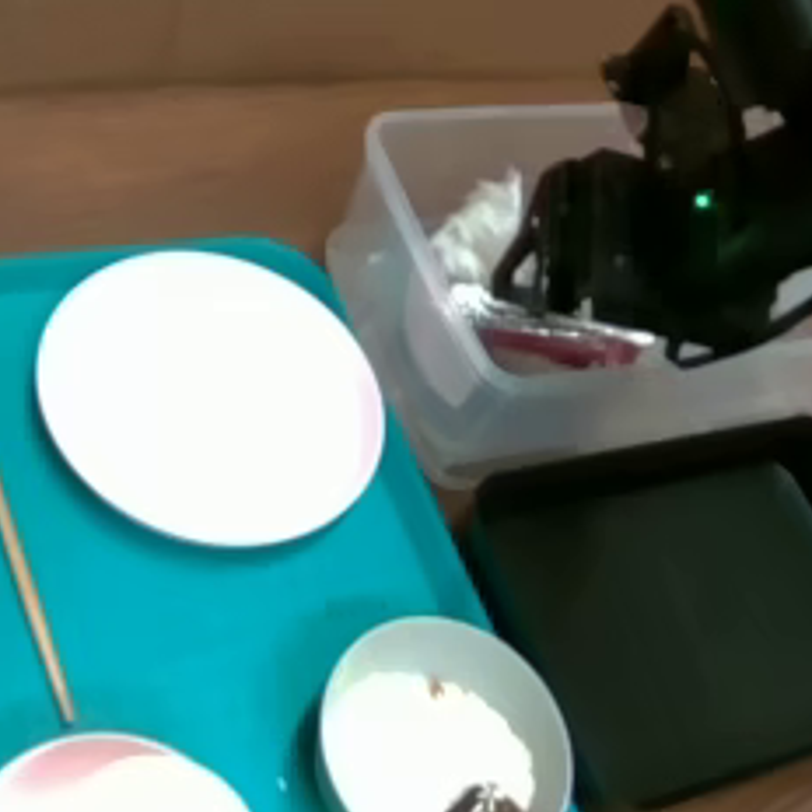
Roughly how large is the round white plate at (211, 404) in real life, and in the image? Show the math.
Physical size ≈ 18.7 cm
Opposite edges: (51, 318), (370, 478)
Apparent size = √((370 − 51)² + (478 − 318)²) = 357 px
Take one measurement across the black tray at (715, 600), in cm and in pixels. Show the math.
Physical size ≈ 18.7 cm
Opposite edges: (668, 443), (779, 764)
Apparent size = √((779 − 668)² + (764 − 443)²) = 340 px
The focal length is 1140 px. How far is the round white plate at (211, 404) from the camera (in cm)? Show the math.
Depth = focal length × physical size ÷ apparent size = 1140 × 18.7 ÷ 357 = 59.7 cm
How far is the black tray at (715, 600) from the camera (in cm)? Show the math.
Depth = focal length × physical size ÷ apparent size = 1140 × 18.7 ÷ 340 = 62.7 cm
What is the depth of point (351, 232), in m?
0.646
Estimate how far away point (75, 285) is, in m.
0.630
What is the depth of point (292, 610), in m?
0.567
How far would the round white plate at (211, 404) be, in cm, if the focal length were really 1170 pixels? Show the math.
Depth = focal length × physical size ÷ apparent size = 1170 × 18.7 ÷ 357 = 61.3 cm
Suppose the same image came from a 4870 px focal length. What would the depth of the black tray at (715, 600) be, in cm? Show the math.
Depth = focal length × physical size ÷ apparent size = 4870 × 18.7 ÷ 340 = 267.9 cm
